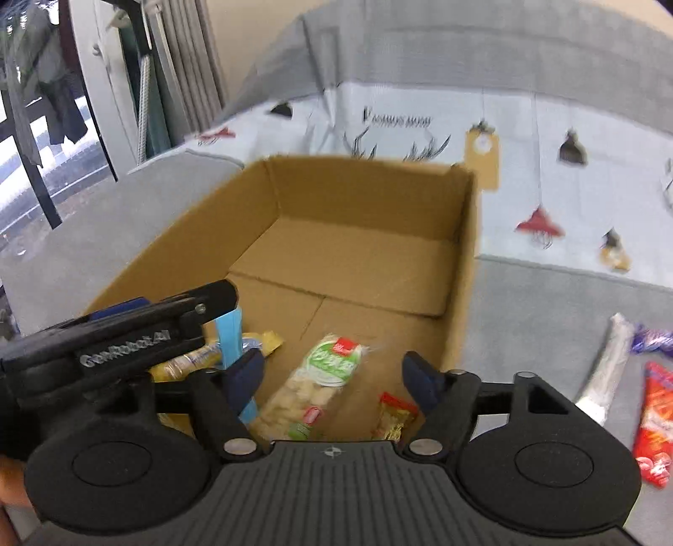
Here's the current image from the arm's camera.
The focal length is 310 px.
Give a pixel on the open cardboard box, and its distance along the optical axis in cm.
(370, 252), 38.0 cm

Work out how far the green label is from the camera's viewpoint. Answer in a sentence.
The green label has a depth from the camera of 21.9 cm.

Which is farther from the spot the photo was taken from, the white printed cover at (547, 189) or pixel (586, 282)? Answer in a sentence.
Of the two, the white printed cover at (547, 189) and pixel (586, 282), the farther is the white printed cover at (547, 189).

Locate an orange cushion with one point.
The camera can't see the orange cushion from here.

